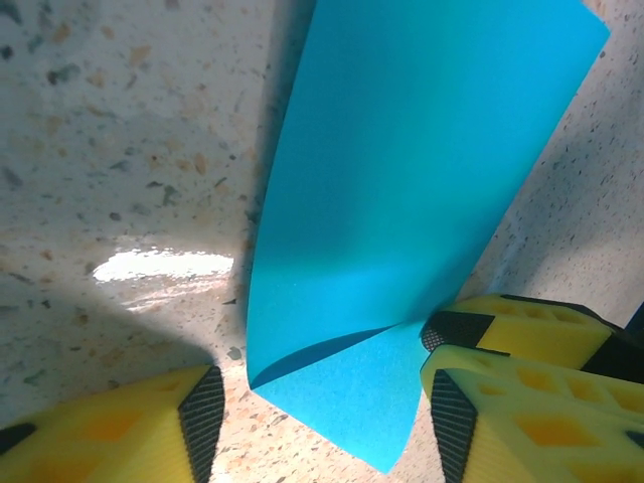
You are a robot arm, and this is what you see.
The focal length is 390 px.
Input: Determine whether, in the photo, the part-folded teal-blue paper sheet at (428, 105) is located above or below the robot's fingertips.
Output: above
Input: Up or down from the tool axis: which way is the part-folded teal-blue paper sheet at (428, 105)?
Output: up
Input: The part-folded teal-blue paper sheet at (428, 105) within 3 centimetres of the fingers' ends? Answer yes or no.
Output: no
